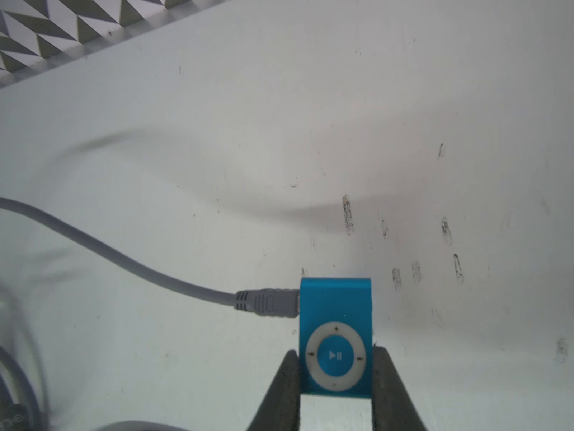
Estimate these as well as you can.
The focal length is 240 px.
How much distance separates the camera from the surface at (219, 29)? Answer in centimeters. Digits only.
21.3
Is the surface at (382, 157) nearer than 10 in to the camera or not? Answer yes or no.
yes
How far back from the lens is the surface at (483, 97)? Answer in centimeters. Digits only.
12.7
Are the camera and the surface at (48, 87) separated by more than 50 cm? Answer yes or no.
no
